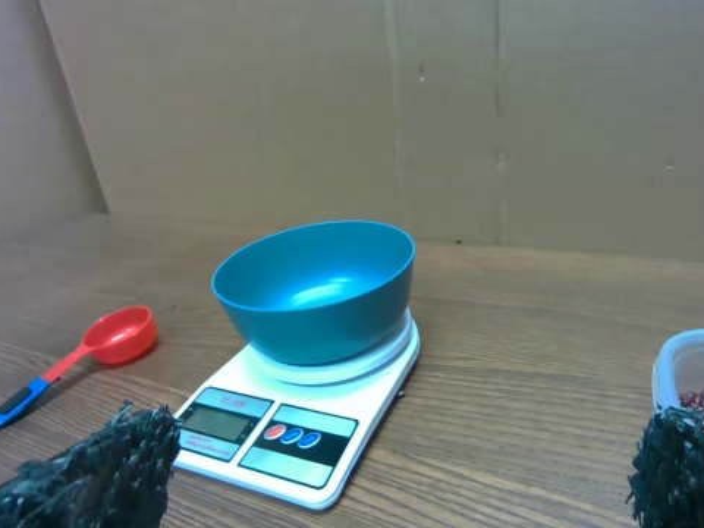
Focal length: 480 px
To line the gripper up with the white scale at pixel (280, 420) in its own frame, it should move 9.7 cm left and 17.8 cm down.
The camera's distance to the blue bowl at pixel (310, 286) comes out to 47.0 cm.
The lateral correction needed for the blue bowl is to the left.
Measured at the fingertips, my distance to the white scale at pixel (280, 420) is 28.1 cm.
